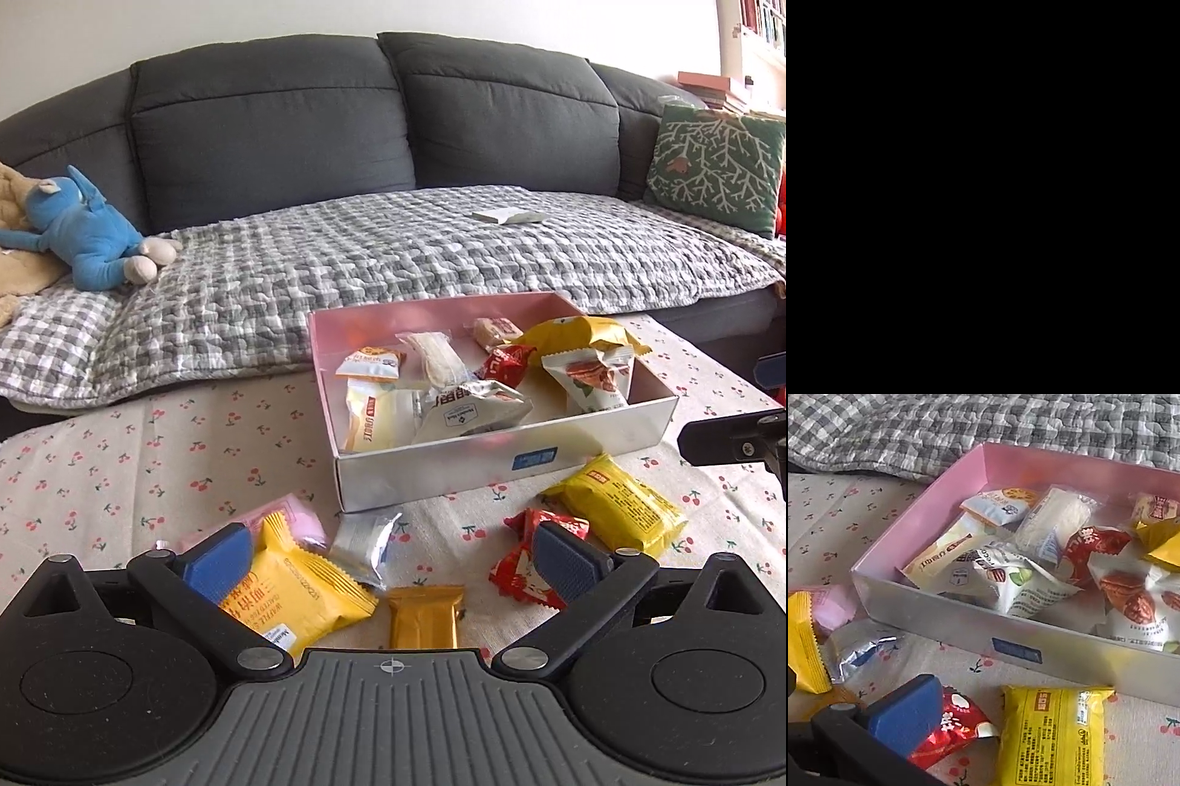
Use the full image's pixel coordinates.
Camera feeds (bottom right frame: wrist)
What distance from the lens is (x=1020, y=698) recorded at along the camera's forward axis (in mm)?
245

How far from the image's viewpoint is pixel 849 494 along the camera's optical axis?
50.0 centimetres

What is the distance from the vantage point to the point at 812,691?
0.297m

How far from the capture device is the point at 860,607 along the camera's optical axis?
36.1 centimetres

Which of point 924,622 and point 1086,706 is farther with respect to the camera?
point 924,622

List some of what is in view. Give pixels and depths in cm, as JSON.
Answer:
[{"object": "silver packet", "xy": [861, 648], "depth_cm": 31.0}, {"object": "pink-lined box", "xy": [1057, 643], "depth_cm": 25.5}]

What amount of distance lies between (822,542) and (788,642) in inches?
6.60

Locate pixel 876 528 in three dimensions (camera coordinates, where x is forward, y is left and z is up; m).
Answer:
(0.444, 0.107, 0.059)

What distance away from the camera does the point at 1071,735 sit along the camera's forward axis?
223mm

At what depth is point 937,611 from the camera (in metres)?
0.289

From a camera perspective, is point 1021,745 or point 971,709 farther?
point 971,709

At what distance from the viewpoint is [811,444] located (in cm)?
56.6

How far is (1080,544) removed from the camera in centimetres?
31.0

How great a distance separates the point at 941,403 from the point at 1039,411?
0.130m

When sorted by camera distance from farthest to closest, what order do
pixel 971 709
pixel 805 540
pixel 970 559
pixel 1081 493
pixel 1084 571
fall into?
pixel 805 540
pixel 1081 493
pixel 1084 571
pixel 970 559
pixel 971 709

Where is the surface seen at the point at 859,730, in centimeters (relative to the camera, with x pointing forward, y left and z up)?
(8.4, 2.5, -2.7)

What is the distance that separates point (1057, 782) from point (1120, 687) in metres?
0.078

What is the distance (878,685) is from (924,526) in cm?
14.1
